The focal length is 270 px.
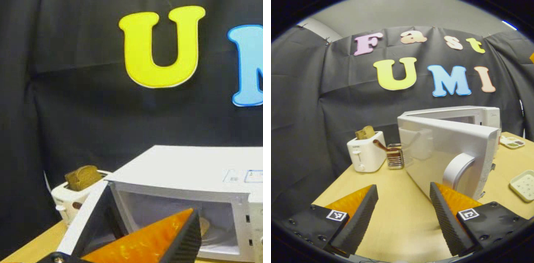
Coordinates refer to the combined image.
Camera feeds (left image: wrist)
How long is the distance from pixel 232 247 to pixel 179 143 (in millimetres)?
496

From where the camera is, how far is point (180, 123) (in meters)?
0.922

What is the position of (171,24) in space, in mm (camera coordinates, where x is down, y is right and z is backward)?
(-421, 114, -862)

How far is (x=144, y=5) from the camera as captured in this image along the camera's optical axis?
903 millimetres

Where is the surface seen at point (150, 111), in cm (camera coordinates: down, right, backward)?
(-8.4, 7.0, -97.1)

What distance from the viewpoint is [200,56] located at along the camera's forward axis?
2.747 ft

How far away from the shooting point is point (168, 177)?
55.8 centimetres

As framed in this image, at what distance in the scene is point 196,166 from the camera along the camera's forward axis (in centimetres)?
58.8

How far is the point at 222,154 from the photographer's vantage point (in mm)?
630

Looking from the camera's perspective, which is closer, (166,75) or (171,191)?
(171,191)

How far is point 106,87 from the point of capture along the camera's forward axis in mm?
1038

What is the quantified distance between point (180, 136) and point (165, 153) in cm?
23.6

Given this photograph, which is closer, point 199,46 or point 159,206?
point 159,206

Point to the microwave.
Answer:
(208, 204)

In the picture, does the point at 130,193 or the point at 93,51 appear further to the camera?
the point at 93,51

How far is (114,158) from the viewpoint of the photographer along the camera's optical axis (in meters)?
1.089

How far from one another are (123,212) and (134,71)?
1.900ft

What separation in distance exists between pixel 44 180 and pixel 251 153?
89.9cm
